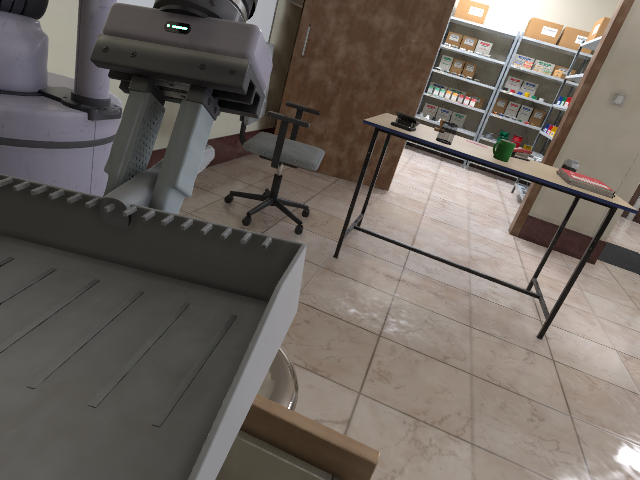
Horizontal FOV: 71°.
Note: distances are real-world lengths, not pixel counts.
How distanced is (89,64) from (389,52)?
132.37 inches

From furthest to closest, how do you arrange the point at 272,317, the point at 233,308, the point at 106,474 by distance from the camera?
the point at 233,308 > the point at 272,317 > the point at 106,474

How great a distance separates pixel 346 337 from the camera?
1866 millimetres

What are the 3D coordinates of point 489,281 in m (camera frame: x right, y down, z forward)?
(1.087, 0.266, 2.865)

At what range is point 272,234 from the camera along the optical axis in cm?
259.7

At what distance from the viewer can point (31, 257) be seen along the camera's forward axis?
0.289 metres

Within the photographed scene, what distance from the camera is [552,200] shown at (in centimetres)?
382.8

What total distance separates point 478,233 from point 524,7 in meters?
4.154

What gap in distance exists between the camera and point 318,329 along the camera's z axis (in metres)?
1.862

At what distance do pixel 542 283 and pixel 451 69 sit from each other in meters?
4.357

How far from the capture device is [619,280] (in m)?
3.667

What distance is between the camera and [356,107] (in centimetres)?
384.8

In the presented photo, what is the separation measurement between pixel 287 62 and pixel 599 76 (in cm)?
256.7

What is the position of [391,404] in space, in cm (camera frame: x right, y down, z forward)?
(25.2, 57.9, 157.2)

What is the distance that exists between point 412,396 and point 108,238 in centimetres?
154.6

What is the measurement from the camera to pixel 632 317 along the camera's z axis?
2.988 meters

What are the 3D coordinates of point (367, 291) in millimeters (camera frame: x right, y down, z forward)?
(243, 263, 2285)

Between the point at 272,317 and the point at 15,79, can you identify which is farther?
the point at 15,79

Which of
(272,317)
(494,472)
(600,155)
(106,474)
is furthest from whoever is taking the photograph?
(600,155)

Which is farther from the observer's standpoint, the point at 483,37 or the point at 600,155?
the point at 483,37

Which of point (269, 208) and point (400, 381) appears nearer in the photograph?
point (400, 381)

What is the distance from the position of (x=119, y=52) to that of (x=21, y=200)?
0.386 feet

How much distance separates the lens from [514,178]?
679.0 centimetres
